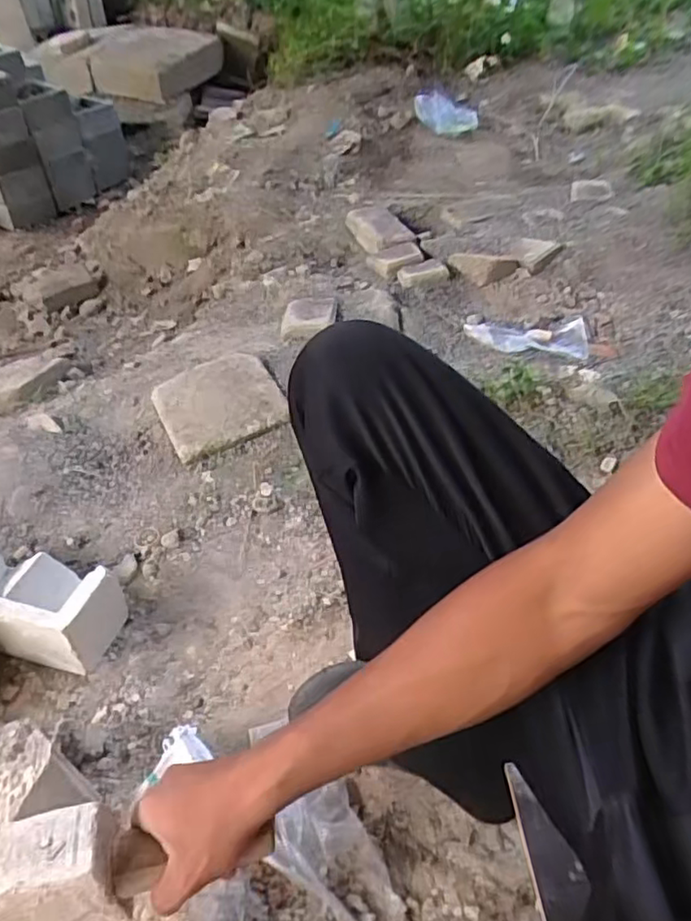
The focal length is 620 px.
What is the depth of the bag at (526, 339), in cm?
127.6
